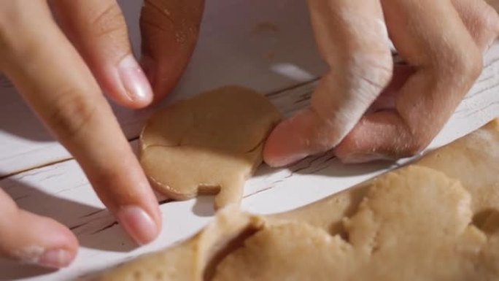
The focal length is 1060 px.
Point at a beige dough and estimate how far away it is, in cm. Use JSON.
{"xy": [207, 143], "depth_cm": 36.0}
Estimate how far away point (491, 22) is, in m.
0.383
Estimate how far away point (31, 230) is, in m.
0.323
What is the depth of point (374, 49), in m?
0.346
